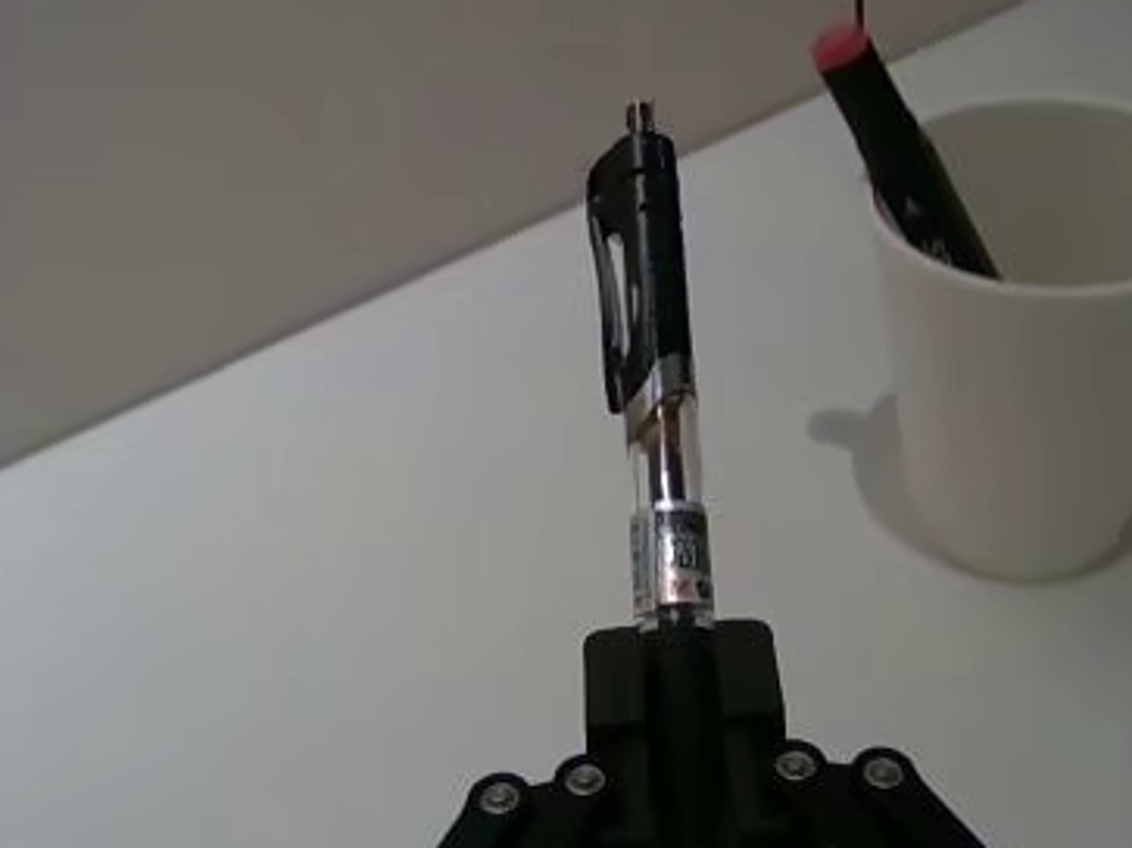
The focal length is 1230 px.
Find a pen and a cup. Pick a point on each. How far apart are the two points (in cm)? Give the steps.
Pen: pixel (905, 169), depth ~ 29.9 cm
Cup: pixel (1036, 378), depth ~ 28.5 cm
Gap across the image ~ 5.6 cm
Depth gap = 29.9 - 28.5 = 1.4 cm
Distance = sqrt(gap across the image**2 + depth gap**2) = sqrt(5.6**2 + 1.4**2) = 5.8 cm
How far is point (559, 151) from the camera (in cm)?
51.9
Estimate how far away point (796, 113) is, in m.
0.57
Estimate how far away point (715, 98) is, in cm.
55.3
